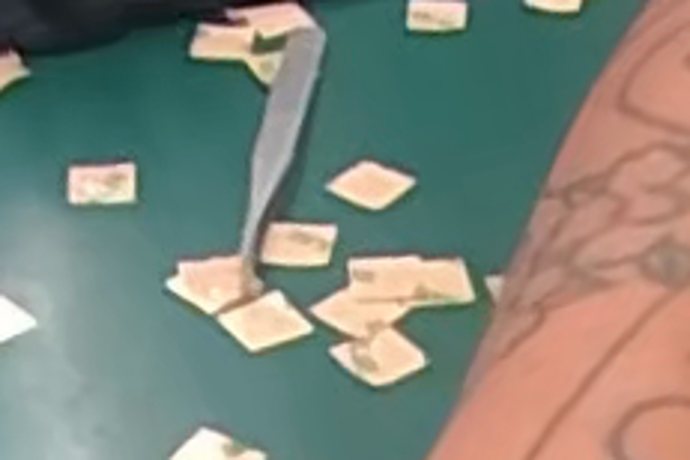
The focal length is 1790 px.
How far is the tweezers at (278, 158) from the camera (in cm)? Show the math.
Edges: (320, 27), (242, 289)
Actual span across the line of sight ≈ 6.4 cm
Span in the image = √((320 - 242)² + (289 - 27)²) = 273 px
Depth = focal length · actual span / span in the image = 1790 · 6.4 / 273 = 42.0 cm
